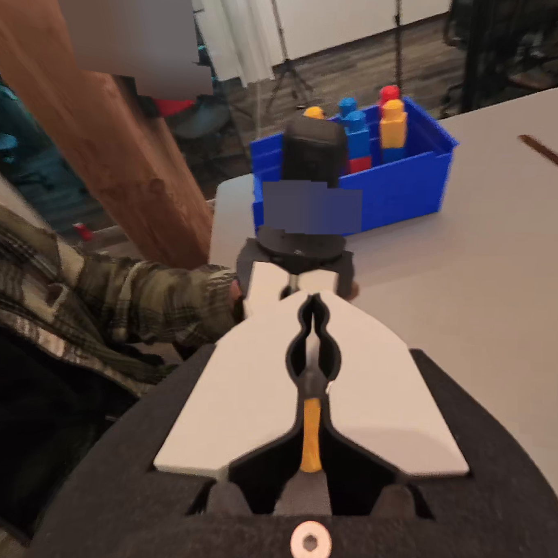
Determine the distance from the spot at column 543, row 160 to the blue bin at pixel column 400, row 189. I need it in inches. 10.8 inches
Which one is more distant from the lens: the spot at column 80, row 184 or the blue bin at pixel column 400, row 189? The spot at column 80, row 184
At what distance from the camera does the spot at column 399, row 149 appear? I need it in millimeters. 517 millimeters
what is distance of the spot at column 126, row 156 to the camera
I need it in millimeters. 767 millimeters
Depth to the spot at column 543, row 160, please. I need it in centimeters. 51.6 centimeters
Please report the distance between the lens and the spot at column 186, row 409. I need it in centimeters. 7.4 centimeters
